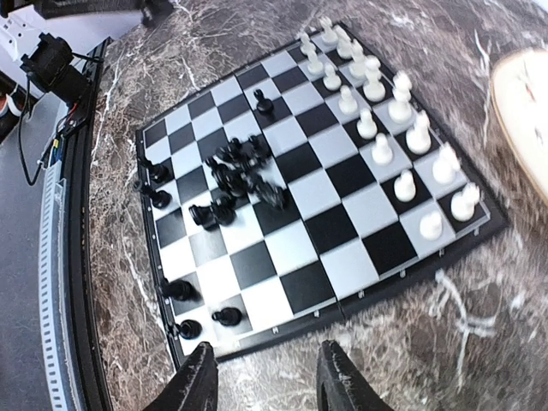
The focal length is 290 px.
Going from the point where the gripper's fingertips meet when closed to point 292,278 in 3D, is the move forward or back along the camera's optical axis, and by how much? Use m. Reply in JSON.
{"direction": "forward", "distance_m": 0.112}

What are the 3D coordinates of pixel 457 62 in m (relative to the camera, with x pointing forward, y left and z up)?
(0.239, -0.202, 0.151)

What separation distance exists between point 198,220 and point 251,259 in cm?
5.4

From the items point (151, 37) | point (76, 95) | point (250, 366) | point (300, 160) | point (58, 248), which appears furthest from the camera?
point (151, 37)

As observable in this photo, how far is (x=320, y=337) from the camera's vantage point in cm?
19.8

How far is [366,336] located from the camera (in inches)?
7.38

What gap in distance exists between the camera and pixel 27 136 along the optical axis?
532mm

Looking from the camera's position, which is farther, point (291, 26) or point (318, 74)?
point (291, 26)

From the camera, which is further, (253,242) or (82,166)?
(82,166)

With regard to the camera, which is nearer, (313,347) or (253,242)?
(313,347)

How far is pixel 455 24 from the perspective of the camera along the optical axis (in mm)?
257

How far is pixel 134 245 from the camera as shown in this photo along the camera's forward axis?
287 millimetres

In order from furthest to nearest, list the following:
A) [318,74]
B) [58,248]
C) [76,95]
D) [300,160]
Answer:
[76,95], [58,248], [318,74], [300,160]

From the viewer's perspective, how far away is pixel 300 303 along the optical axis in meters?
0.20

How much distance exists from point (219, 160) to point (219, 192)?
32mm

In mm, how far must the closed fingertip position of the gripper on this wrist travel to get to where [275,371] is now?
128

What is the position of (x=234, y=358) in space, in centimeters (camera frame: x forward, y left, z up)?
(19.8, 2.4, -11.3)

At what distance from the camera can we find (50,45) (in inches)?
13.55

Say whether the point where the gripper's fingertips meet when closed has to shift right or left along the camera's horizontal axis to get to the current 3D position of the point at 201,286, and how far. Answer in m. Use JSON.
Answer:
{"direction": "left", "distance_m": 0.052}

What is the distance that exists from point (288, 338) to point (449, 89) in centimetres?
26.6

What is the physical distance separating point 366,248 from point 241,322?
0.10m

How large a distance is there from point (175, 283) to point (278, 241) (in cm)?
8.8

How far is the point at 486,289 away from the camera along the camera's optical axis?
6.58 inches

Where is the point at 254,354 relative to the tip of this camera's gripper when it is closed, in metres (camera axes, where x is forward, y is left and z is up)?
(0.115, 0.009, -0.063)

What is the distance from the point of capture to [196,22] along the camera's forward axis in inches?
16.74

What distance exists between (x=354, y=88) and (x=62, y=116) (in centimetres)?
54.9

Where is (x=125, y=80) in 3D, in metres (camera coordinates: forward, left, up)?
(0.430, 0.240, 0.215)
